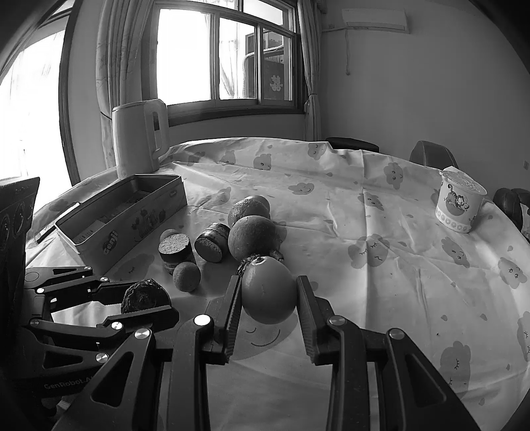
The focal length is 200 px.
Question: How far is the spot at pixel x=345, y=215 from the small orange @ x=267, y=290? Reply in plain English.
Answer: Just about 20.6 cm.

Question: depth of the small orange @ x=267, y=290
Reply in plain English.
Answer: It's roughly 10.1 cm from the lens.

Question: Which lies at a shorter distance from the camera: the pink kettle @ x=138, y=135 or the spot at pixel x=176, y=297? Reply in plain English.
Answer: Going with the spot at pixel x=176, y=297.

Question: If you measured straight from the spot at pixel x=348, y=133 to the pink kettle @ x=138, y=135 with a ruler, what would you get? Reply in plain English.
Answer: Just about 239.9 cm.

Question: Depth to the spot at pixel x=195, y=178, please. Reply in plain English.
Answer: Roughly 40.5 cm from the viewpoint.

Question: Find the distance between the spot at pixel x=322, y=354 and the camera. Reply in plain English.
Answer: That's 6.4 cm.

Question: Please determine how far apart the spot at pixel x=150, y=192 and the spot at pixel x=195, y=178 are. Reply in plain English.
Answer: ~10.1 cm

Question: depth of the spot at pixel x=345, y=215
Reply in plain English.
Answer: Estimated at 26.9 cm.

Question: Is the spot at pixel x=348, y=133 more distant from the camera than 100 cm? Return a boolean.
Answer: true

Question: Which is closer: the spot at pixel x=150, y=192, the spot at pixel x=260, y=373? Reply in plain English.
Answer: Going with the spot at pixel x=260, y=373.

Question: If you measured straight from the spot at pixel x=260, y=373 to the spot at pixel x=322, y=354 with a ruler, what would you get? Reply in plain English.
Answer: The distance is about 6.8 cm.

